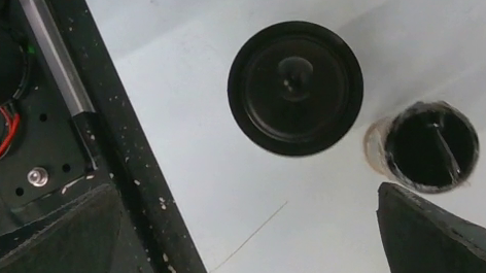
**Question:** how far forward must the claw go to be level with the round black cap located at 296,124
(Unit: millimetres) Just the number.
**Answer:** 49

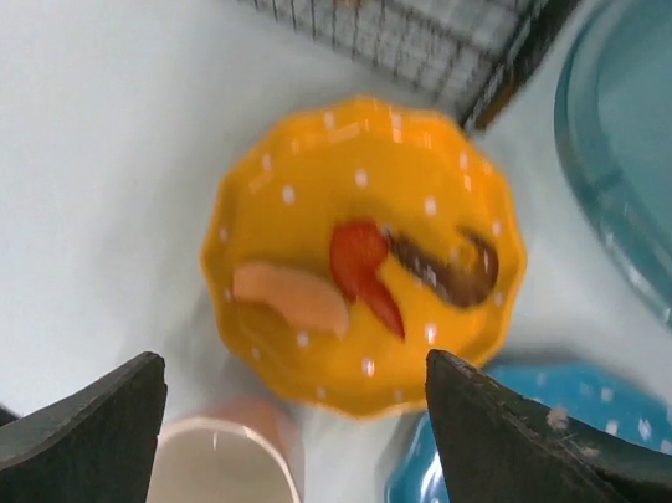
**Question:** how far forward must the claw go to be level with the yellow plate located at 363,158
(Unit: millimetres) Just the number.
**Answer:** 203

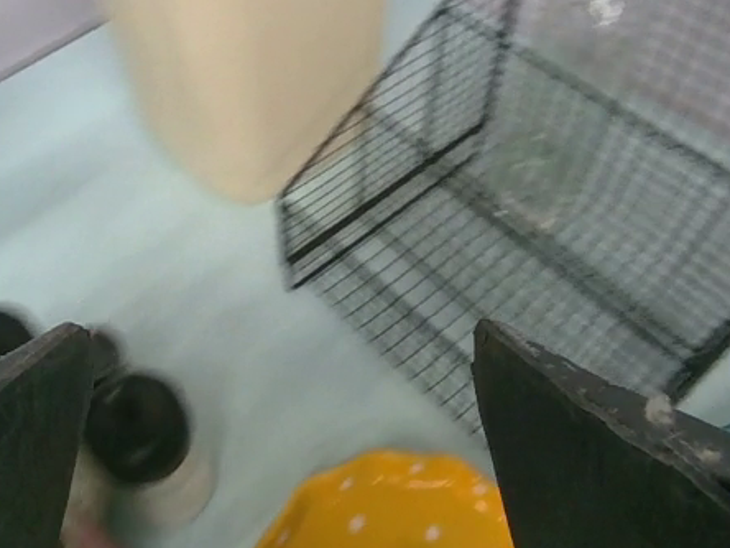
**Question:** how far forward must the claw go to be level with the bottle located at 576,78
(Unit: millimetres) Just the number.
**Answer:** 262

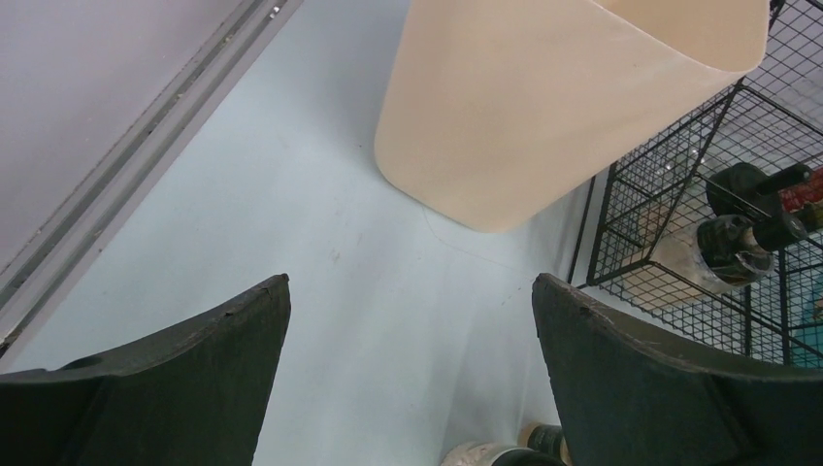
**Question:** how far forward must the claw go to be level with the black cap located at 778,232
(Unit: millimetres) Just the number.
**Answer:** 122

